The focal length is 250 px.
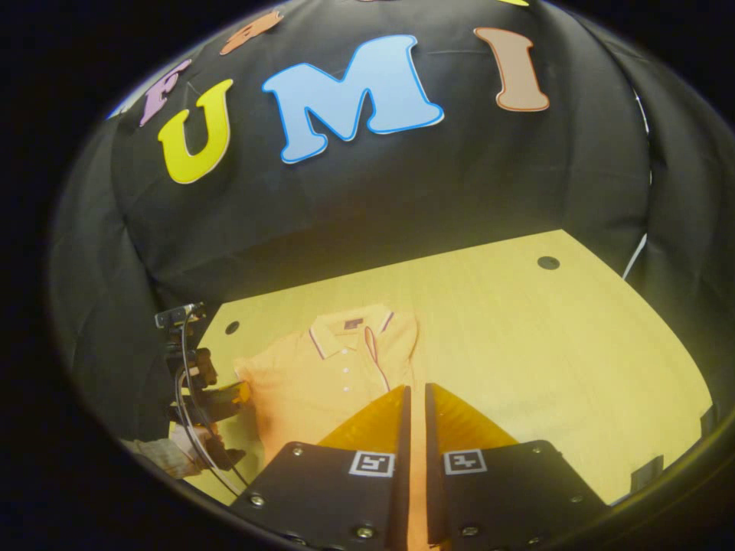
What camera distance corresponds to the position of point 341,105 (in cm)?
40.5

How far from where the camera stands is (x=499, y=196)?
0.517 meters

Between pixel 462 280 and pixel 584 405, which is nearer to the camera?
pixel 584 405

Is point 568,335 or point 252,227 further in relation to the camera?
point 252,227

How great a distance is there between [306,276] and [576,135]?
0.890m

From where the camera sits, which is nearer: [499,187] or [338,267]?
[499,187]

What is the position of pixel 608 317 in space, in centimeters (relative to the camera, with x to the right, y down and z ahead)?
(41.7, 8.5, 26.9)

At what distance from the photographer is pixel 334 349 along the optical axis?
1.515 ft

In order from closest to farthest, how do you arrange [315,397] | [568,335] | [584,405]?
1. [584,405]
2. [568,335]
3. [315,397]

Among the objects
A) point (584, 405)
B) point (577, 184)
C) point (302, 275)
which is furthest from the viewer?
point (302, 275)

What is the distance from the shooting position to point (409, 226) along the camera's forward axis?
60.0 cm

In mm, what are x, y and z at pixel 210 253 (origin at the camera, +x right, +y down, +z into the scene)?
(-550, -86, 719)

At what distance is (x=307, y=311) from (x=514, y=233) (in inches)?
24.08

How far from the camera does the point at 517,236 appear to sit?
23.18 inches

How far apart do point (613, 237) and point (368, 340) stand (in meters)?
0.713

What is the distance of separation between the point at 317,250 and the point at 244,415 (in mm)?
499

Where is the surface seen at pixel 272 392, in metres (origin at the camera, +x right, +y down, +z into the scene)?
(-0.199, 0.253, 0.406)

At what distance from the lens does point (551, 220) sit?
53.6 cm

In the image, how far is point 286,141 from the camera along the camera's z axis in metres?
0.471

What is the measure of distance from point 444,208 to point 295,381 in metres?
0.546

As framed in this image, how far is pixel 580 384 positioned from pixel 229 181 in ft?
2.951

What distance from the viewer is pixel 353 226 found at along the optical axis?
0.610 m

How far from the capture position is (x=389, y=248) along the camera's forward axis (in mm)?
649
